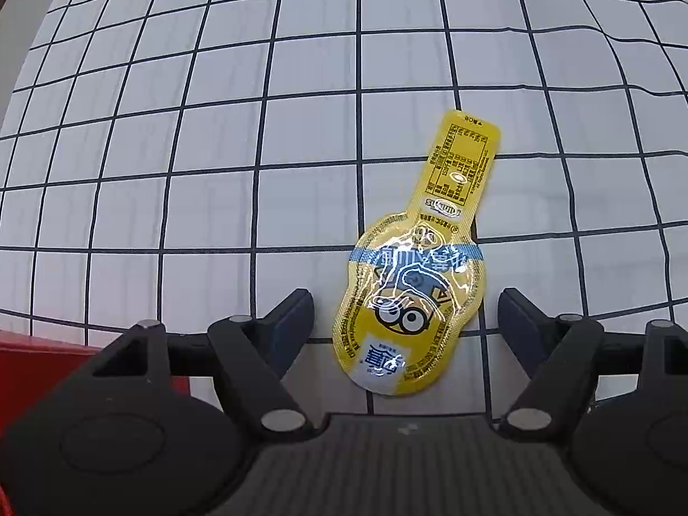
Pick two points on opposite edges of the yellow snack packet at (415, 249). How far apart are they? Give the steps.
Physical size ~ 5.0 cm
Opposite edges: (372, 225), (485, 288)
Size in the image = sqrt((485 - 372)**2 + (288 - 225)**2) = 129 px
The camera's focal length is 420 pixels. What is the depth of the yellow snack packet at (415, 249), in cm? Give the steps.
Distance = focal length * physical size / size in the image = 420 * 5.0 / 129 = 16.3 cm
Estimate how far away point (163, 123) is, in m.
0.187
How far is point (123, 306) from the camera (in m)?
0.157
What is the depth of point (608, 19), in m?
0.215
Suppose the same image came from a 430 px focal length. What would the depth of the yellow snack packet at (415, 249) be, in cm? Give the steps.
Distance = focal length * physical size / size in the image = 430 * 5.0 / 129 = 16.7 cm
